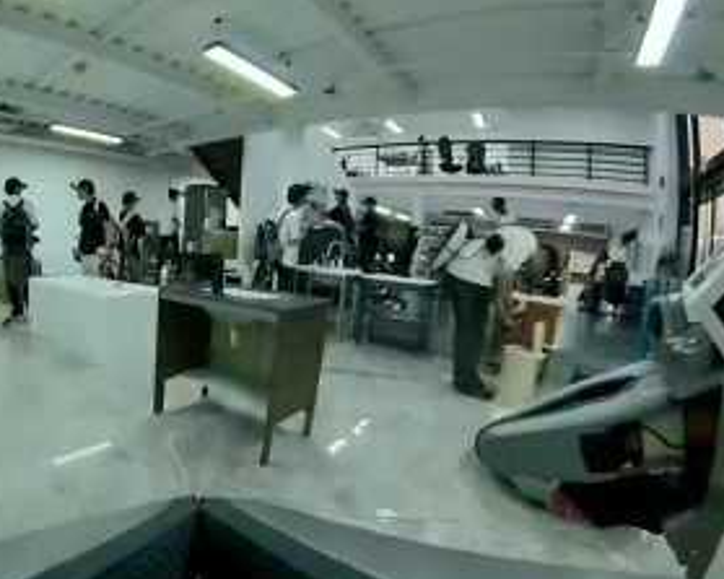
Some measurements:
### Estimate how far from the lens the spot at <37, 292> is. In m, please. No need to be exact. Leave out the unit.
2.7

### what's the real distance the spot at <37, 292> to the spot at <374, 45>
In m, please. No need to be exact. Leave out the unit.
3.8

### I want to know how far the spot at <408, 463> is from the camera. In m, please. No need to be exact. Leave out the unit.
2.0

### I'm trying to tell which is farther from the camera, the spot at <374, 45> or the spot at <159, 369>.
spot at <374, 45>

